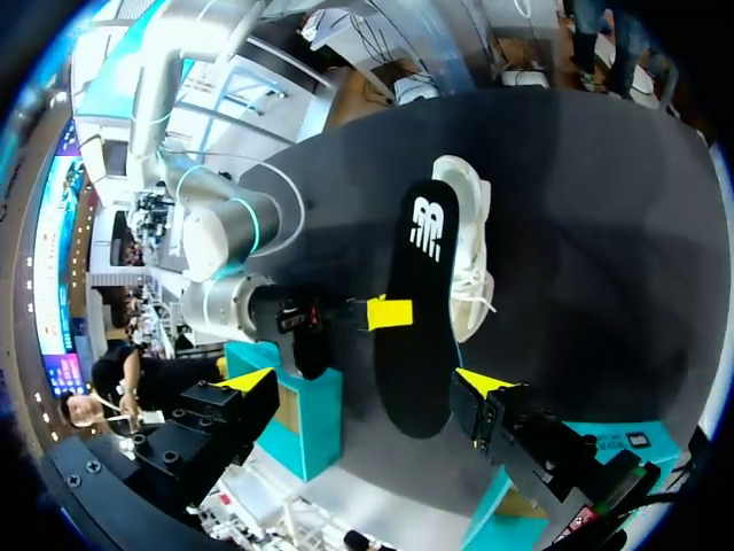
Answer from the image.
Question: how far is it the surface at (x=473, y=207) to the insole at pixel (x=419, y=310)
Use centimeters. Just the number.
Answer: 18.8

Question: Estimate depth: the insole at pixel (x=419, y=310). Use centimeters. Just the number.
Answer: 21.3

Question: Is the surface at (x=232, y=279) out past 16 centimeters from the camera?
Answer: Yep.

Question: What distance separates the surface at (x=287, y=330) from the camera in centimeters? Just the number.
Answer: 20.5

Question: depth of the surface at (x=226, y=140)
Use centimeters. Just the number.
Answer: 288.5

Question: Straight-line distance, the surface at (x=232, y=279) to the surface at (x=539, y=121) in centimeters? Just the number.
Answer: 58.9

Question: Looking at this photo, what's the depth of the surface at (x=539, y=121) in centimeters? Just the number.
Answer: 29.1

